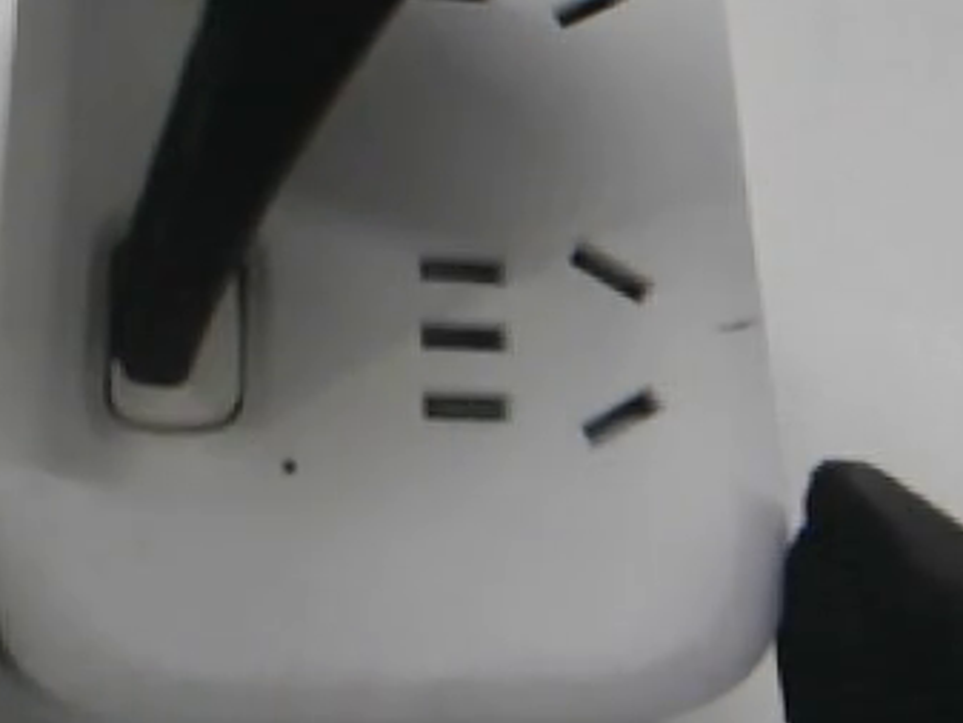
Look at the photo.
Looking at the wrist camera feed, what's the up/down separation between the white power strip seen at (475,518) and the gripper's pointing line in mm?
13 up
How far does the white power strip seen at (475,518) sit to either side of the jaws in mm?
6 to the right
